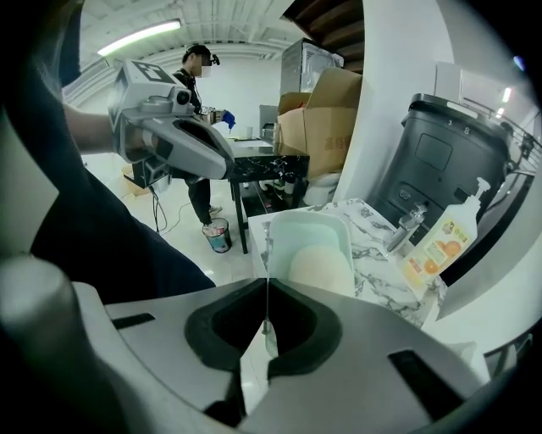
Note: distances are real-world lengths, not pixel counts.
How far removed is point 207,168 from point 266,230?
0.228 meters

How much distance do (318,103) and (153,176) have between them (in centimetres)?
85.0

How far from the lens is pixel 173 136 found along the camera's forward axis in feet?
0.284

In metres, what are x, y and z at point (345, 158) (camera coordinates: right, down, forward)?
(0.566, -0.435, 0.856)

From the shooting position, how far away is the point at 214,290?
77 mm

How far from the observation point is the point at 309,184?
1223 mm

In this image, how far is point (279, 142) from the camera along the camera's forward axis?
1097mm

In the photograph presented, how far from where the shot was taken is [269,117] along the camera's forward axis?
247.5cm

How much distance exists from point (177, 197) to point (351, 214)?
2.378m

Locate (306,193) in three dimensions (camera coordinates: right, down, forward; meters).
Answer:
(0.371, -0.234, 1.323)

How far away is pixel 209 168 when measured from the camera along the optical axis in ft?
0.347

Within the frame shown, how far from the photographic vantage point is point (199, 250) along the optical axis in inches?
46.31

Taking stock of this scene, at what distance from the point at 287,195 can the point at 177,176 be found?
1.233 m

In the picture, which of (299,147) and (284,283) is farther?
(299,147)

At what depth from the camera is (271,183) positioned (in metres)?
1.395

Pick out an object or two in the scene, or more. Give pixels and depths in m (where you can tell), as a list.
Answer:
- pale green soap dish [309,238]
- soap bar [323,267]: 0.109 m

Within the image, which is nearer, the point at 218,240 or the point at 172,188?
the point at 218,240

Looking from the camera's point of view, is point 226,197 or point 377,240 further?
point 226,197
